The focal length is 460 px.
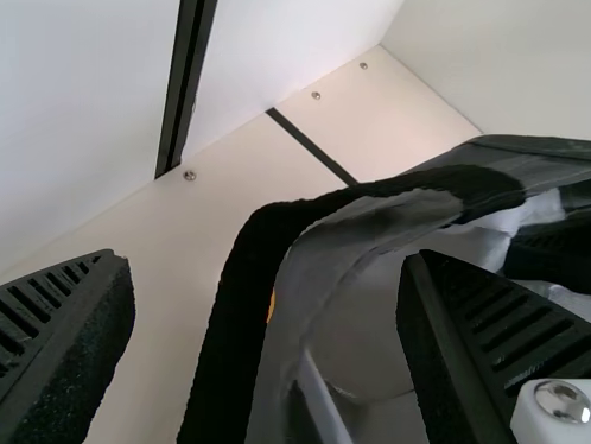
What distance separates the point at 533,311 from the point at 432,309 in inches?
0.76

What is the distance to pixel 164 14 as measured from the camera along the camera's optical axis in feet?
1.13

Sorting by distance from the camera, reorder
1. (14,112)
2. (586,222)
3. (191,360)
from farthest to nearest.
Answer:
(191,360)
(14,112)
(586,222)

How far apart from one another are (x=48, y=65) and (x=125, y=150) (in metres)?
0.14

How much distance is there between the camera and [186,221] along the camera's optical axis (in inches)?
20.10

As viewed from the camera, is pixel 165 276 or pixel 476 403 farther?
pixel 165 276

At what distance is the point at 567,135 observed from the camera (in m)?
0.69

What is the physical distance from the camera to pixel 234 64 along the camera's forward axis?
47.9cm

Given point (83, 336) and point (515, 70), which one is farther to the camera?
point (515, 70)

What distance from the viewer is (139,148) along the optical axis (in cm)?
45.4

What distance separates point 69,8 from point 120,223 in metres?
0.25

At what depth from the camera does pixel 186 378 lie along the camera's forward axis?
430 mm

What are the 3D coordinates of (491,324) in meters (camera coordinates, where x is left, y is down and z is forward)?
(-0.038, 0.020, 0.089)

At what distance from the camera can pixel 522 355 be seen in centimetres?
8.1

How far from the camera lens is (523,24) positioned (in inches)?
26.06

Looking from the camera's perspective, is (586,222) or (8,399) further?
(586,222)

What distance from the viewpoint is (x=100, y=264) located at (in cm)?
11.1

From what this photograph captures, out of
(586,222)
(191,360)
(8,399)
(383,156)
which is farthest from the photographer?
(383,156)

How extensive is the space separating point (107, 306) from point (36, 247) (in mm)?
390

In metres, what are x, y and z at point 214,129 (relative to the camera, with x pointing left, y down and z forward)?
(0.096, -0.109, 0.550)

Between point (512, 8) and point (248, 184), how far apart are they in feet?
1.53

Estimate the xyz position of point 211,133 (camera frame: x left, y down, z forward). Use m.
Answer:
(0.100, -0.106, 0.555)
